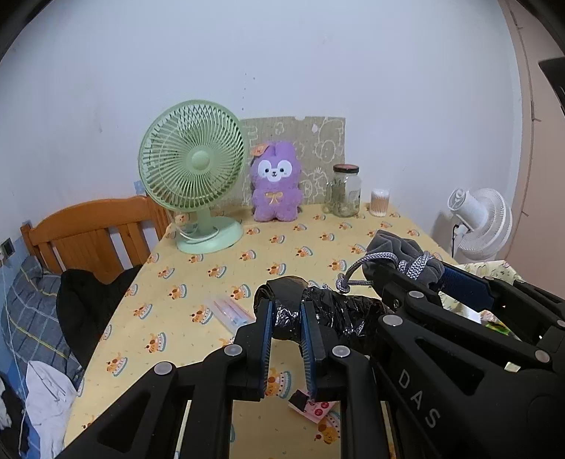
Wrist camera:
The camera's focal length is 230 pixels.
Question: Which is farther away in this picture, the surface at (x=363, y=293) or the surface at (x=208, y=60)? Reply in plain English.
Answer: The farther one is the surface at (x=208, y=60).

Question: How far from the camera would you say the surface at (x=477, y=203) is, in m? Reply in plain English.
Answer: I'd estimate 0.584 m.

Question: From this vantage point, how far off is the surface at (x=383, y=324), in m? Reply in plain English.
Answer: It's about 0.063 m away.

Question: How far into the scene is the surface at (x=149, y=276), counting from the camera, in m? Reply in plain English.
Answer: Looks like 0.416 m.

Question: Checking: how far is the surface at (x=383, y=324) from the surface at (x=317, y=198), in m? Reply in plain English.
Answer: roughly 0.682 m

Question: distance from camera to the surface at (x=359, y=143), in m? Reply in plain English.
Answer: Roughly 0.657 m from the viewpoint.

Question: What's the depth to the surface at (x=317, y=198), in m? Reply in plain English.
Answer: Roughly 0.727 m.

